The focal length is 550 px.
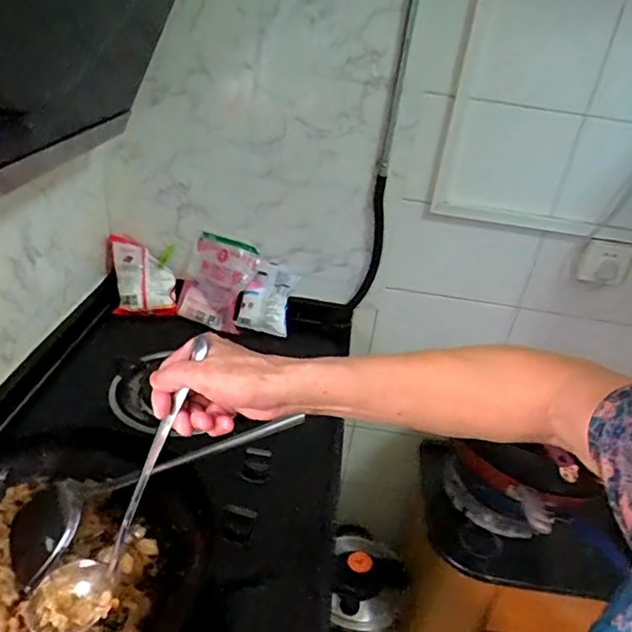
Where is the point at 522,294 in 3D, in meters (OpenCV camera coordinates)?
(0.487, -0.051, 1.291)

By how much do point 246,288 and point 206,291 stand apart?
0.10 meters

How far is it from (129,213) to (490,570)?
1129 mm

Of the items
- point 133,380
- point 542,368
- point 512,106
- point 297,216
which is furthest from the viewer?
point 297,216

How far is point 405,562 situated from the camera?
1.43 metres

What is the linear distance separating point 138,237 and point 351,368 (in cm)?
102.9

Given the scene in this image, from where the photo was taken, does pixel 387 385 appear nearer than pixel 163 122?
Yes

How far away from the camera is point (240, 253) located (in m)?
1.29

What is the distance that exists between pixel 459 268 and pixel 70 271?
0.87 meters

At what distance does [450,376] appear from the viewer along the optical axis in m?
0.44

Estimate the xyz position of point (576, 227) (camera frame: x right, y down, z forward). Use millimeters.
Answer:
(575, -196, 1209)

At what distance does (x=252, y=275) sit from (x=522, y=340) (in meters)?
0.70

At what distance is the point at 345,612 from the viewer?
137.1 centimetres

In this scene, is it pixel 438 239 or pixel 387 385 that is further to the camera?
pixel 438 239

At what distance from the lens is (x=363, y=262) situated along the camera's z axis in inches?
52.55

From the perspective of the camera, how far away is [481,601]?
1.26 meters

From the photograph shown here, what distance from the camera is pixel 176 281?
134.2cm

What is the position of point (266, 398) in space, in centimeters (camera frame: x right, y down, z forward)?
(-4.0, 6.6, 44.1)

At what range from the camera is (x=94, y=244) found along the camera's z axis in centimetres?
129.3

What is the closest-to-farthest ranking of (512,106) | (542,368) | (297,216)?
(542,368) < (512,106) < (297,216)

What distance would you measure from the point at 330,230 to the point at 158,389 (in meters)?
0.91

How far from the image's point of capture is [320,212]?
4.263ft
